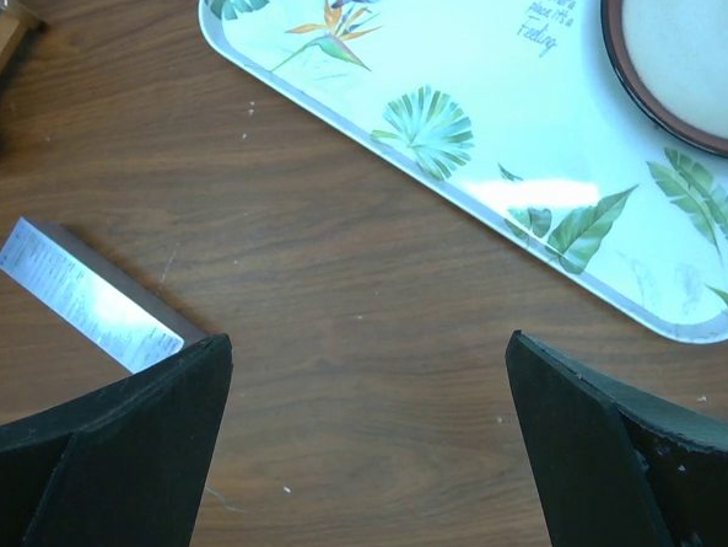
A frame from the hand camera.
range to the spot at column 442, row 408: 13.2 inches
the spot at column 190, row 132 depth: 15.3 inches
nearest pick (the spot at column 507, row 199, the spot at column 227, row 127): The spot at column 507, row 199
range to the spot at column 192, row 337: 13.9 inches
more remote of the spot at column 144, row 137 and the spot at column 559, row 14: The spot at column 144, row 137
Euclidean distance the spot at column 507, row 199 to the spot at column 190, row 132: 9.9 inches
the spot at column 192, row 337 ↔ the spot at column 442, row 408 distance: 7.4 inches
